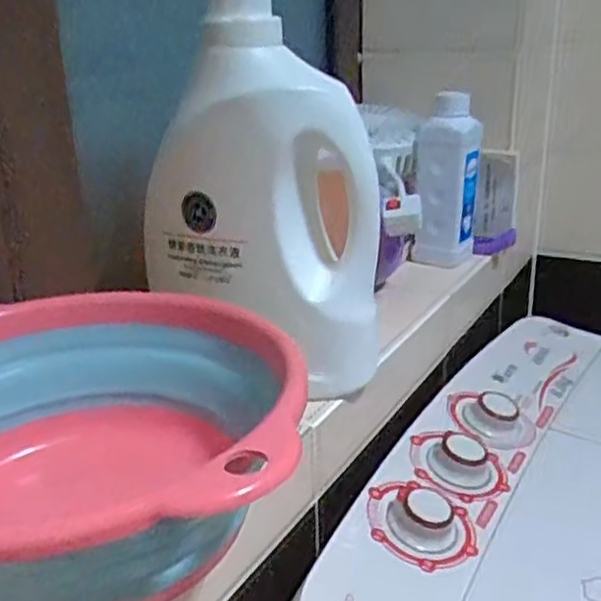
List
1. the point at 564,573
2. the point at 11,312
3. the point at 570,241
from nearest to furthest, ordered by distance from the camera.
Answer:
the point at 11,312, the point at 564,573, the point at 570,241

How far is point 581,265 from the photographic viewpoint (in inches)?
44.32

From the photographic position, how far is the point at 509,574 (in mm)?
563

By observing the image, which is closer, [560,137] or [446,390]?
[446,390]

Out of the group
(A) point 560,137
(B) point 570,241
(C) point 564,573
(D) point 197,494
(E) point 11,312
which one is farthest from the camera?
(B) point 570,241

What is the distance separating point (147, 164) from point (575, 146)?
564mm

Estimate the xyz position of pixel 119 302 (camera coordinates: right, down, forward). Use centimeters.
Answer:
(-13.1, 0.2, 53.2)

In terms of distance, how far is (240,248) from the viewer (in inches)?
22.05

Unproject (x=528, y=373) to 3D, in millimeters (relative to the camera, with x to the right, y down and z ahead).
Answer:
(258, 83, 851)

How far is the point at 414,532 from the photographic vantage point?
59.0 centimetres

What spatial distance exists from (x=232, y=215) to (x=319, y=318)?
0.103m

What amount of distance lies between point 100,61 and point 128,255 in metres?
0.156

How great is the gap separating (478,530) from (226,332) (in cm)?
28.0

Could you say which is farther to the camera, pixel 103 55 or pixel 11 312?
pixel 103 55

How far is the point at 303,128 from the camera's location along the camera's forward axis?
0.537 meters

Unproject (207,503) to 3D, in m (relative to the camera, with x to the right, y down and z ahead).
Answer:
(-0.039, 0.085, 0.308)

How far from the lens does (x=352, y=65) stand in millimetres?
1135

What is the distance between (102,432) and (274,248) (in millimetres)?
182

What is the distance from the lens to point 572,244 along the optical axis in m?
1.082

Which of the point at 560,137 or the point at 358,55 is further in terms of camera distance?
the point at 358,55

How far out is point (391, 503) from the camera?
608mm

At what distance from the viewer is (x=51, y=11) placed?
569mm

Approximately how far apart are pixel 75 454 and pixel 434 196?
53.1cm
